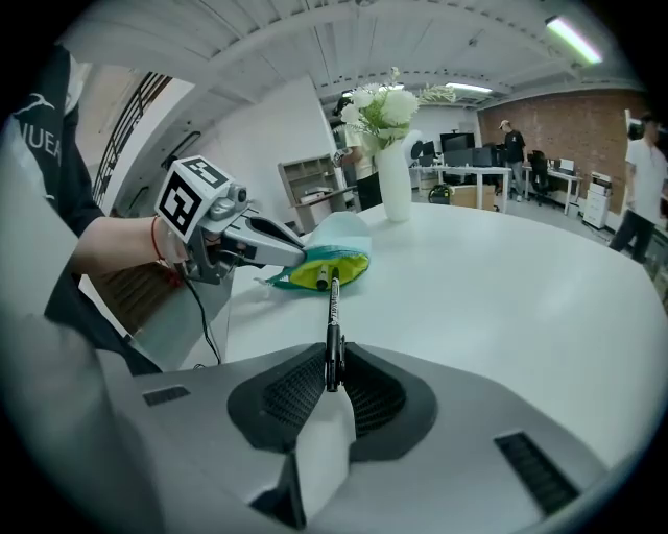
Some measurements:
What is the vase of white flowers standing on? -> the white table
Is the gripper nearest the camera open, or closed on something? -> It is closed on a black pen.
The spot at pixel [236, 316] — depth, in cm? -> around 22.2 centimeters
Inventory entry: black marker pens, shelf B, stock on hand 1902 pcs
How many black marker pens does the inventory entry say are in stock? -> 1902 pcs
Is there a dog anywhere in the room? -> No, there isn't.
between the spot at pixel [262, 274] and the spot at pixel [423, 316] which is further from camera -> the spot at pixel [262, 274]
